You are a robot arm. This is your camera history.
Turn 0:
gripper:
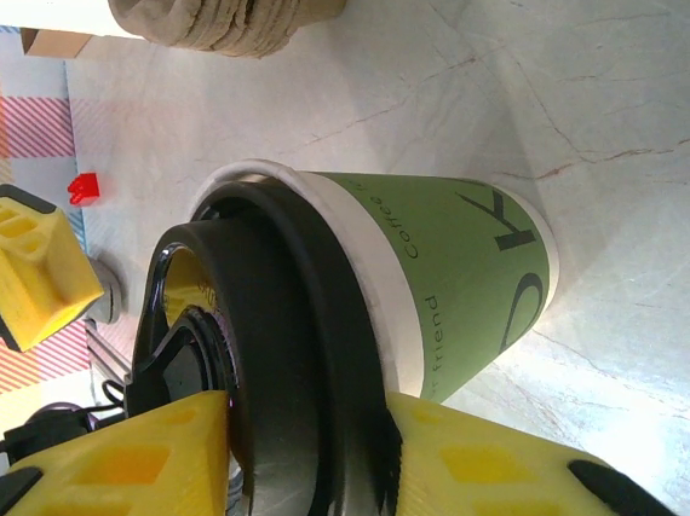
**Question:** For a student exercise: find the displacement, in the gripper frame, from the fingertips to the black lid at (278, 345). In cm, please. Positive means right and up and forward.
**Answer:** [-0.5, +1.9, -0.2]

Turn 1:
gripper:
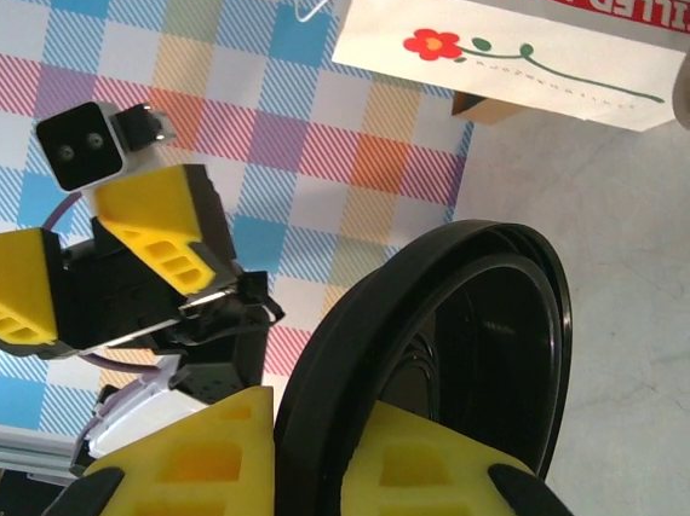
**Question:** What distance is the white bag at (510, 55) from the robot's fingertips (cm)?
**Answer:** 31.2

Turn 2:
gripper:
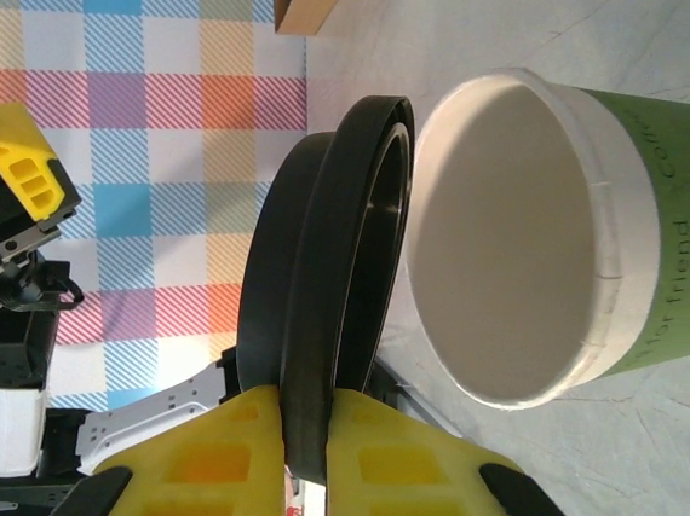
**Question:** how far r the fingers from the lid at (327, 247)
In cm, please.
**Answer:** 3.6

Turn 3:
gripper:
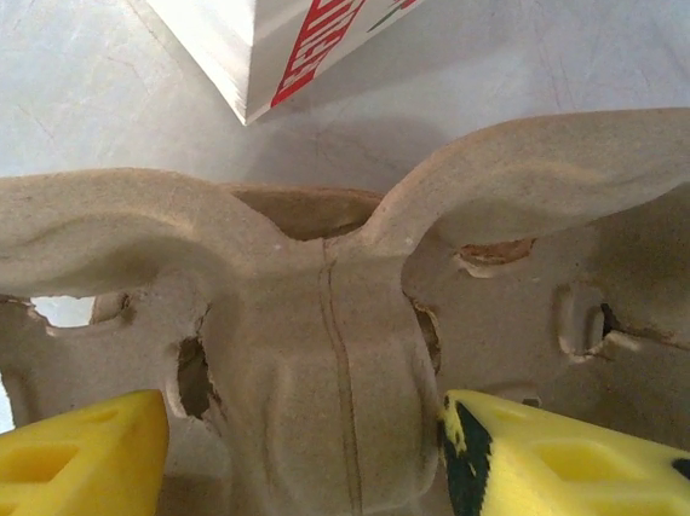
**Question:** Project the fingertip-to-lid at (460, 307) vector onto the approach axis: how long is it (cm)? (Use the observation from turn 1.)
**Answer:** 5.0

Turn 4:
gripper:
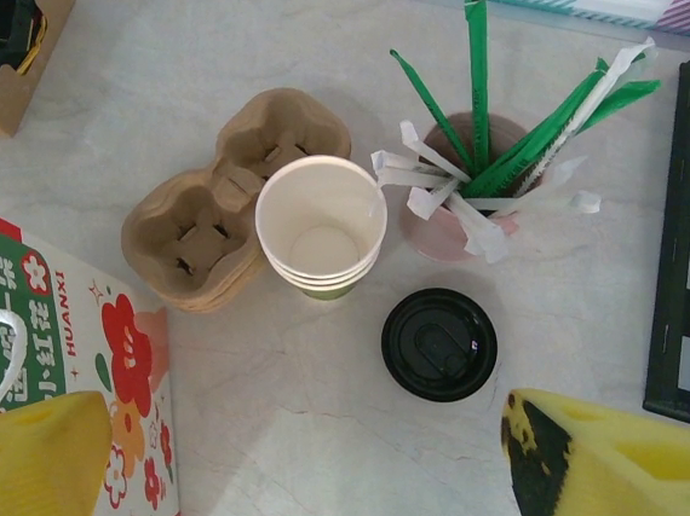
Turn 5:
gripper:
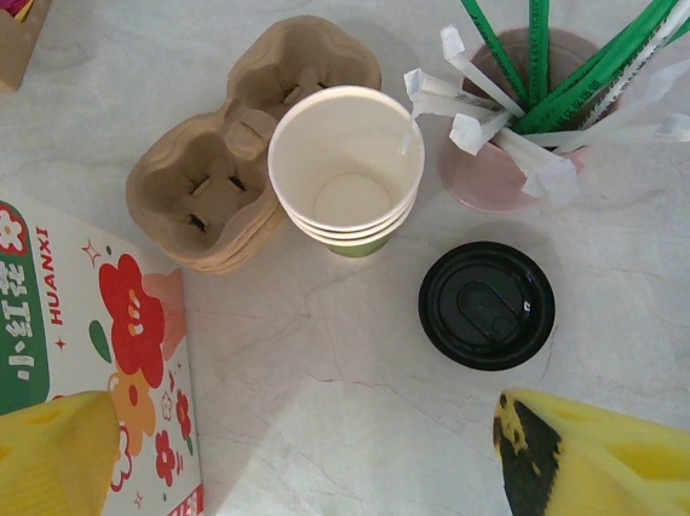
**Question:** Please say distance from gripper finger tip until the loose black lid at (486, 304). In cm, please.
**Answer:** 29.1

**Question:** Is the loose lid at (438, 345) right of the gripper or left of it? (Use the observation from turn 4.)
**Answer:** right

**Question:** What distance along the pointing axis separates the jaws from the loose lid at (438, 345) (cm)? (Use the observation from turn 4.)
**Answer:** 25.0

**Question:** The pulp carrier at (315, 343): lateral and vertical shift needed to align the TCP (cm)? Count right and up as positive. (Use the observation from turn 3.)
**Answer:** [+0.2, +1.8]

